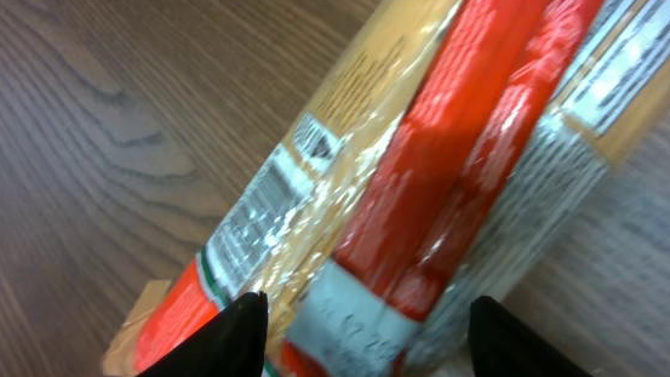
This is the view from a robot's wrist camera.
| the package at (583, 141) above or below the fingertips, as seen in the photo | above |
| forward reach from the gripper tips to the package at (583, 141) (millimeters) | 15 |
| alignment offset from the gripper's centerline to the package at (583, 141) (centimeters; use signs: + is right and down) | [5.0, -3.9] |
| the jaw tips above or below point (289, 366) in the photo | above |
